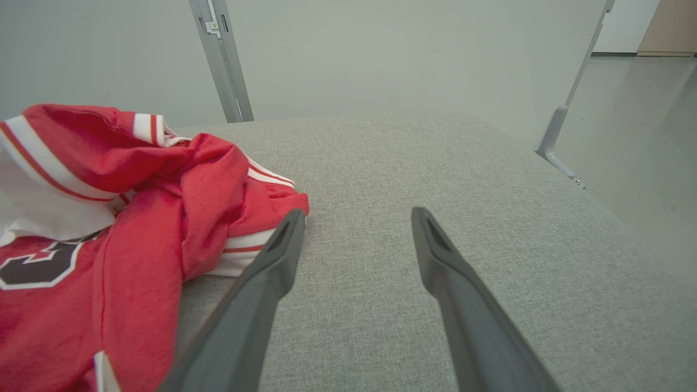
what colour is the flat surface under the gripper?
grey
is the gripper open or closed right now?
it's open
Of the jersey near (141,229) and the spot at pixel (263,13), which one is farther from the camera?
the spot at pixel (263,13)
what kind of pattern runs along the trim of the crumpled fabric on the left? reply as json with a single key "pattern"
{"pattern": "stripes"}
